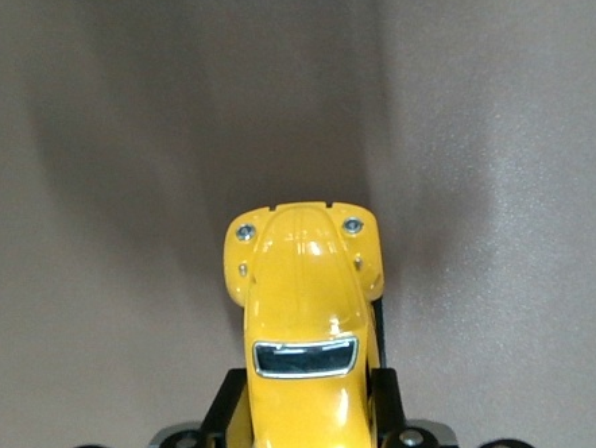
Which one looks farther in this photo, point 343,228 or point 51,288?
point 51,288

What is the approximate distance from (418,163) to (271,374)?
0.076m

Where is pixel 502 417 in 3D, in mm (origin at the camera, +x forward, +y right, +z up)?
(184, 74, -70)

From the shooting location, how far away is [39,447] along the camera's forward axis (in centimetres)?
21.9

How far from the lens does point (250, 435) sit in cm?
15.4

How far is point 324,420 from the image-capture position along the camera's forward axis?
13.9 cm

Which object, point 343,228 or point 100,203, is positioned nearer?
point 343,228

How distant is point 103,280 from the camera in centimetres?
19.1

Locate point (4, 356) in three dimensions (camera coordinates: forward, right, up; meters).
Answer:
(0.208, -0.109, -0.050)

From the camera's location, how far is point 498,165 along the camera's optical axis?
15.7 centimetres

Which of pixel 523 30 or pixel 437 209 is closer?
pixel 523 30

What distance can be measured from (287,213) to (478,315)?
3.05 inches

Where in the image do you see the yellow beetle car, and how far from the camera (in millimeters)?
(305, 344), 137 millimeters

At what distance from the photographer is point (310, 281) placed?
5.46 inches

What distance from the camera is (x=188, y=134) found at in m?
0.169

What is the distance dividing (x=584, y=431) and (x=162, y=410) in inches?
6.13

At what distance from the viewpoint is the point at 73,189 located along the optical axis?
0.181m

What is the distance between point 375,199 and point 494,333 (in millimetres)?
63
